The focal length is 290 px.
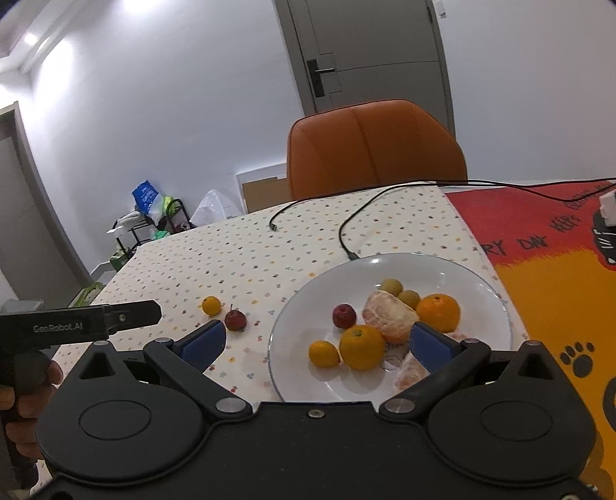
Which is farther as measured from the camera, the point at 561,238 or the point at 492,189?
the point at 492,189

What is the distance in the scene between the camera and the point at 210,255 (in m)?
0.49

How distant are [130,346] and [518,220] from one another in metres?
0.61

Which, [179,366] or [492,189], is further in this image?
[492,189]

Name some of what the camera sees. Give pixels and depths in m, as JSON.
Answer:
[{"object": "white plate", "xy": [300, 319], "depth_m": 0.275}, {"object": "small red fruit", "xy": [235, 319], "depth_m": 0.314}]

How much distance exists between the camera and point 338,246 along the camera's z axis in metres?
0.41

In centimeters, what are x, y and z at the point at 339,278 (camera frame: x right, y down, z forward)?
(2.5, 2.5, 30.6)

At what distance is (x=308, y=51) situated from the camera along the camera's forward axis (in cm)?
133.2

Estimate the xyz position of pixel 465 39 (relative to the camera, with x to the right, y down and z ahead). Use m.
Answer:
(0.715, -1.033, 0.947)

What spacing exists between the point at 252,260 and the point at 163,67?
5.806 ft

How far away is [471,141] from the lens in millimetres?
1323

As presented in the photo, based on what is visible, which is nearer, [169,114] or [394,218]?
[394,218]

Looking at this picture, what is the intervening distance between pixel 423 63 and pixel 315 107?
707 millimetres

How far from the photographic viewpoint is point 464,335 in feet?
0.70

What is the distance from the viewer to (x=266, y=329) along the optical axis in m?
0.31

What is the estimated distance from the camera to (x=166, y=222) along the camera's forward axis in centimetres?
185.4

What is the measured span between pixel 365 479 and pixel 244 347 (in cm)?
27.7

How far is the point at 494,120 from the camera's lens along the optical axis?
1.01 m
